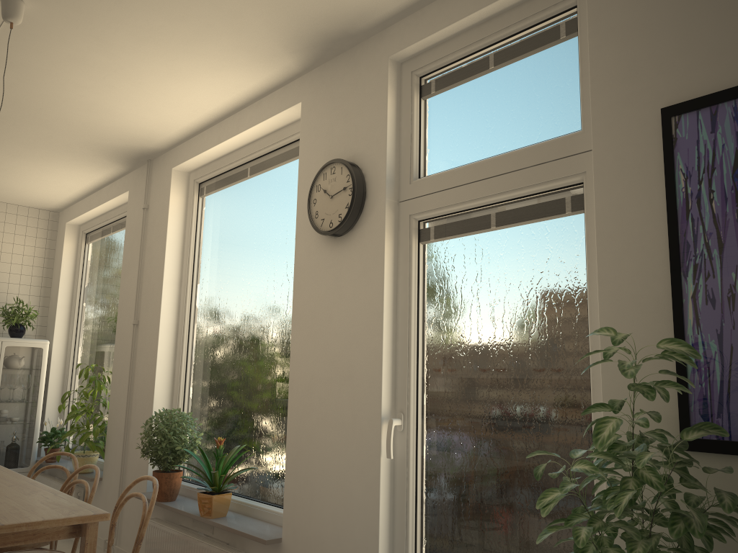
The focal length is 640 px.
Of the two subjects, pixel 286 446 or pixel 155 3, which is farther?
pixel 286 446

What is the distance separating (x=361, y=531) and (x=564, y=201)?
61.7 inches

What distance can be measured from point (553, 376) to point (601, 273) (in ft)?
1.39

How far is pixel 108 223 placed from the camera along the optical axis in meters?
5.86

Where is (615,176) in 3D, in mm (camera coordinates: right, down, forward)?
(783, -302, 2026)

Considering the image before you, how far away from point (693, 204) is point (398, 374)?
137 cm

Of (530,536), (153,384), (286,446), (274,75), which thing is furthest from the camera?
(153,384)

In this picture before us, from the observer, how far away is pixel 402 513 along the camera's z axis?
2.61 metres

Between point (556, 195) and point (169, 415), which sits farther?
point (169, 415)

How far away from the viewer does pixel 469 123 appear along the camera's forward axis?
2.67m

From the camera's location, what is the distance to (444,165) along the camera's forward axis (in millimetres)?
2750

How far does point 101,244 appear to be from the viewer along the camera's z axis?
5.95 m

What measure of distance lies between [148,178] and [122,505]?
2649 mm

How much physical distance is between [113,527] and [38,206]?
433 centimetres

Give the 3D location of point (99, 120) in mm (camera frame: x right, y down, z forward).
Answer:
(-1743, -977, 4128)

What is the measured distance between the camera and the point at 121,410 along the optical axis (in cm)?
466

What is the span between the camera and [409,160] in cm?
286

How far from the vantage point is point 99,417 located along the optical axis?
4.89m

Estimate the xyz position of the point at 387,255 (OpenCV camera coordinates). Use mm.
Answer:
(80, -72, 2793)

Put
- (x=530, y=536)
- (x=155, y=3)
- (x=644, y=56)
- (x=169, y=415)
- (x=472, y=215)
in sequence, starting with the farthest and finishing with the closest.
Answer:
(x=169, y=415)
(x=155, y=3)
(x=472, y=215)
(x=530, y=536)
(x=644, y=56)

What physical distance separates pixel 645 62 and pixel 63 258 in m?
5.73

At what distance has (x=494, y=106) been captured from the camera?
2.59 m

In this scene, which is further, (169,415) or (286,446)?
(169,415)
